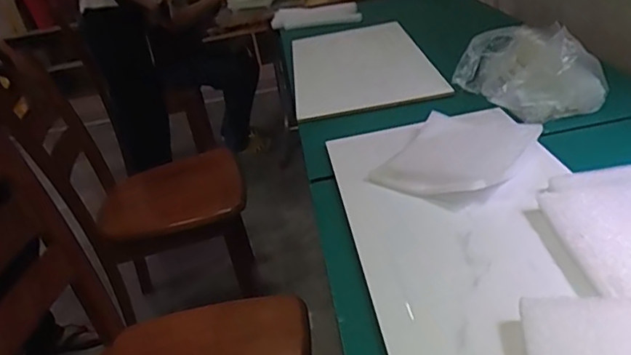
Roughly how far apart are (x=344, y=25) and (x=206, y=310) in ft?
3.379

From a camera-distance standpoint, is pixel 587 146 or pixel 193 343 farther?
pixel 193 343

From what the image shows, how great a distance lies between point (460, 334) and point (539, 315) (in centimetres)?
7.2

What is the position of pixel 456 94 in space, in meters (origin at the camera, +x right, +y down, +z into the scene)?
(0.265, -0.157, 1.049)

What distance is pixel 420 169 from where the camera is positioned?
0.769 metres

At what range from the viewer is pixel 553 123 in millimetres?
884

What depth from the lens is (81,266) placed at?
112.6 centimetres

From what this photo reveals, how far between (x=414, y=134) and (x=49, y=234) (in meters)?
0.722

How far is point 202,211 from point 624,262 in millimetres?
1202

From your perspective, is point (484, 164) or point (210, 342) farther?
point (210, 342)

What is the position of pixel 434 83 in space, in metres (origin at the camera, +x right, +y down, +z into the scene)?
(0.386, -0.306, 1.809)

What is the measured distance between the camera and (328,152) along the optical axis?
3.056 feet

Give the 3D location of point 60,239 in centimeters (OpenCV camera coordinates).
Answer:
(-50.7, 12.4, 110.9)

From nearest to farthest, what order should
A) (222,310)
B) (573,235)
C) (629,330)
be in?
(629,330), (573,235), (222,310)

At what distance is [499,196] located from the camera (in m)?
0.706

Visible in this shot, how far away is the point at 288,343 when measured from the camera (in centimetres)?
101.2

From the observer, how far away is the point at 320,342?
160.8 centimetres

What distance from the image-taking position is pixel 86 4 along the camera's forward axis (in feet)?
8.591

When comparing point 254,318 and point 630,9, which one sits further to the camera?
point 630,9

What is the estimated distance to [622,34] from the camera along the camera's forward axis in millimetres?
1263

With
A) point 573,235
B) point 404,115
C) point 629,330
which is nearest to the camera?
point 629,330

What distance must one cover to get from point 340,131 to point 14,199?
654mm

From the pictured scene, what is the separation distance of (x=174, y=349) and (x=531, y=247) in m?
0.711
